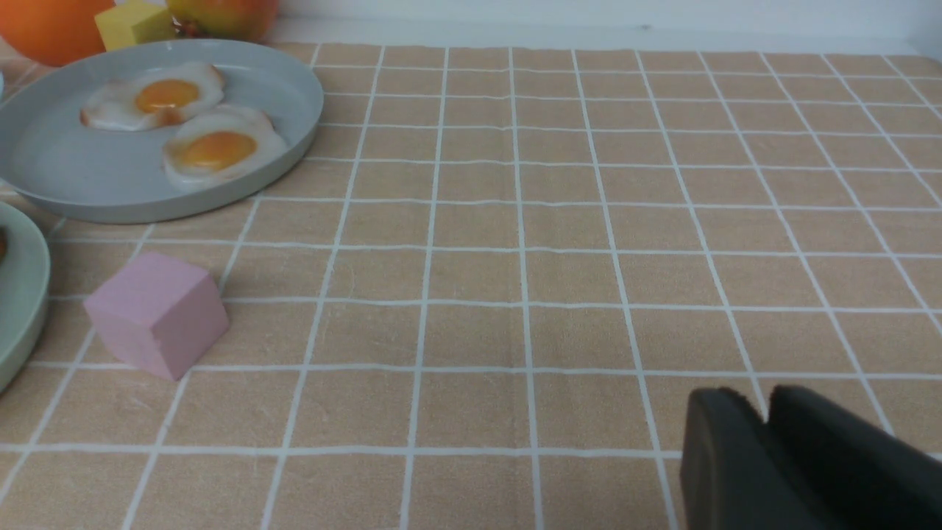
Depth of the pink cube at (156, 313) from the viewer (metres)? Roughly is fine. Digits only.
0.26
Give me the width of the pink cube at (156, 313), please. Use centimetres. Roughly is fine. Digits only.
5
